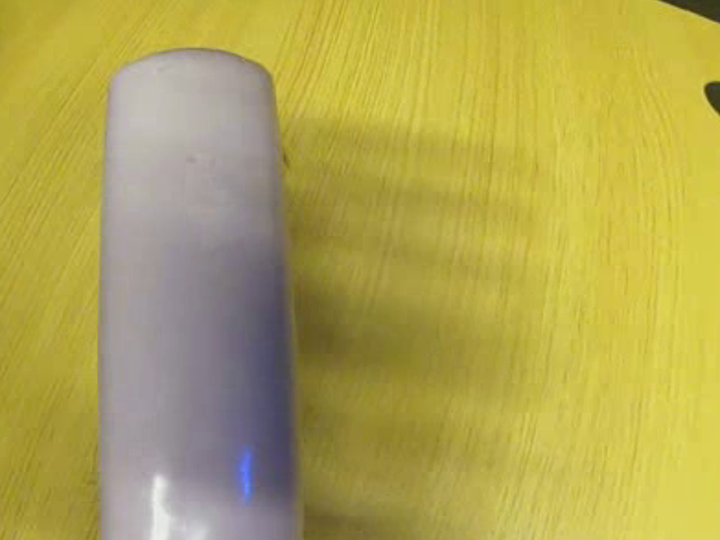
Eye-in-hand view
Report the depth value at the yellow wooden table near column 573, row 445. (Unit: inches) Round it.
6

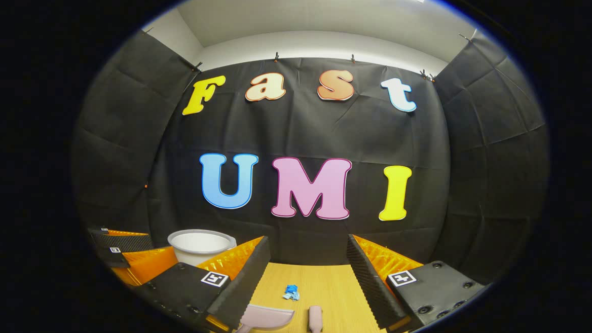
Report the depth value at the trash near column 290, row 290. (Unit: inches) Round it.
16

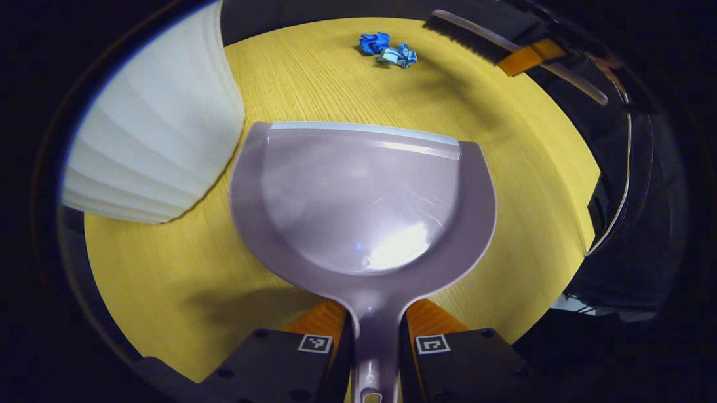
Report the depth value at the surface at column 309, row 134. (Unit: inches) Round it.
7

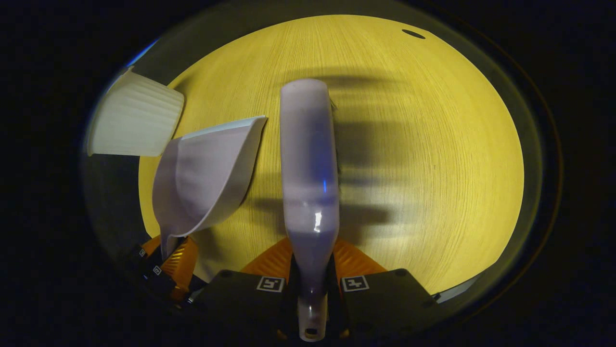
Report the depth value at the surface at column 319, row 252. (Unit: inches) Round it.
4

